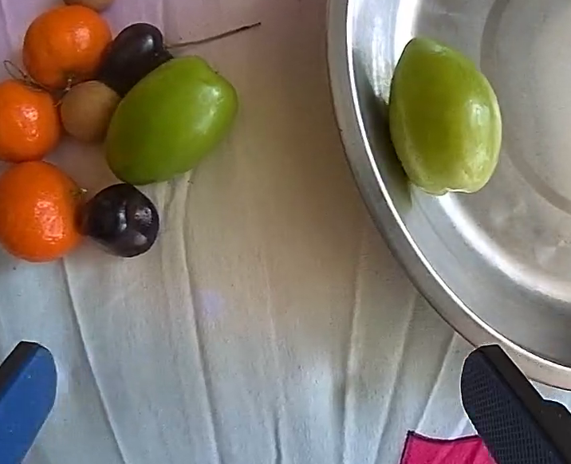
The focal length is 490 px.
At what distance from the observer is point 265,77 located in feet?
0.586

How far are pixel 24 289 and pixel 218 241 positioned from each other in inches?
3.62

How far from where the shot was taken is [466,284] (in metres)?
0.158

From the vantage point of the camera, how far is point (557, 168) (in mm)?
170

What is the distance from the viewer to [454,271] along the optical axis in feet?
0.515

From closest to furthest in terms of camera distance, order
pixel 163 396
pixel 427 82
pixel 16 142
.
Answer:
pixel 427 82 → pixel 16 142 → pixel 163 396

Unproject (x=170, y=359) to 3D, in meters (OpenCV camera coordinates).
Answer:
(-0.045, 0.051, 0.186)

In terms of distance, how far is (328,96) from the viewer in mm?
176

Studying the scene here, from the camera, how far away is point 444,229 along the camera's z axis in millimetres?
167

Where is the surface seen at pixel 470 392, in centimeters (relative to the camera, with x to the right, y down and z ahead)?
(4.3, 3.7, 10.4)

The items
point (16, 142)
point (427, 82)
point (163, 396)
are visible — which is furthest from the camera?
point (163, 396)

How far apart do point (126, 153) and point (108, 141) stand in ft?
0.034

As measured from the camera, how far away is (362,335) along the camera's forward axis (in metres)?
0.177

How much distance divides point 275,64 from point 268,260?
7.4 cm

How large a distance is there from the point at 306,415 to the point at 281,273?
0.056 meters

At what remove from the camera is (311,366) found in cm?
18.0

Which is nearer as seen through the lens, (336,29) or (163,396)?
(336,29)

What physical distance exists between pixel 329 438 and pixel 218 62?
0.152m

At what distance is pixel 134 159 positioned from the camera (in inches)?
6.48

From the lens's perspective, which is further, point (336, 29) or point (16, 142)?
point (16, 142)

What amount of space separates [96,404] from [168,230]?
8.3cm

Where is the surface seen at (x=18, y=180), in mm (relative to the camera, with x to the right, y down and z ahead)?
(-100, -18, 164)

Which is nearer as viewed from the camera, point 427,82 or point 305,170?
point 427,82
